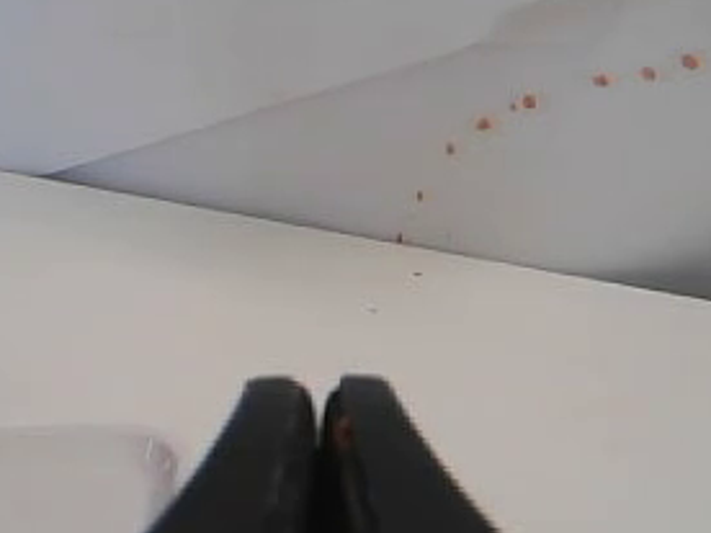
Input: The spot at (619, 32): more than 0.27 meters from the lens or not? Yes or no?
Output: Yes.
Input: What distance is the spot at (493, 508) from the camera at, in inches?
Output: 19.7 inches.
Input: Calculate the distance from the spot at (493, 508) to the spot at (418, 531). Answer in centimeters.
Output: 42.3 centimeters.
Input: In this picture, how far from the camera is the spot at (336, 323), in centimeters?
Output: 64.2 centimeters.
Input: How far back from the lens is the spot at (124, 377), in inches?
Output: 22.9 inches.
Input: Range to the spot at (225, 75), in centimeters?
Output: 72.5 centimeters.
